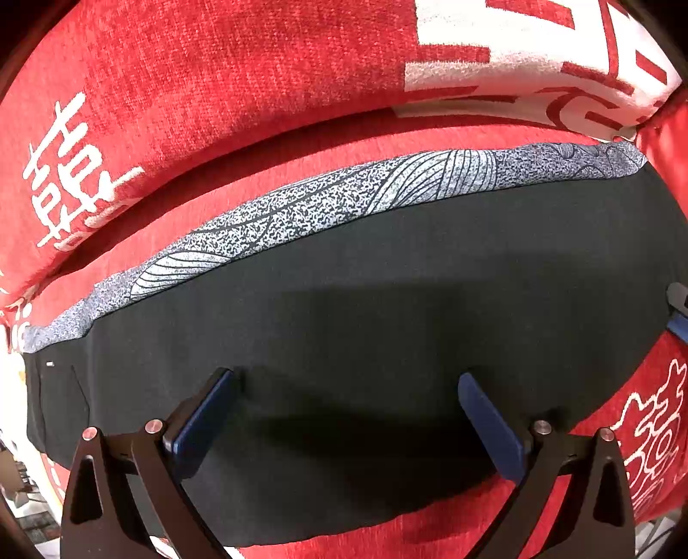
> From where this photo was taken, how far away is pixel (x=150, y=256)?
The picture puts pixel (x=150, y=256) at a depth of 15.9 centimetres.
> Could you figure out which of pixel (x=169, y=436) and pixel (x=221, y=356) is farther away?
Comparing pixel (x=221, y=356) and pixel (x=169, y=436), the more distant object is pixel (x=221, y=356).
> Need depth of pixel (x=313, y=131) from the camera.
The z-distance from the camera to pixel (x=313, y=131) is 16.0 centimetres.
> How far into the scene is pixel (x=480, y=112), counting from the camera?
Along the camera's viewing axis, pixel (x=480, y=112) is 15.2 centimetres out.
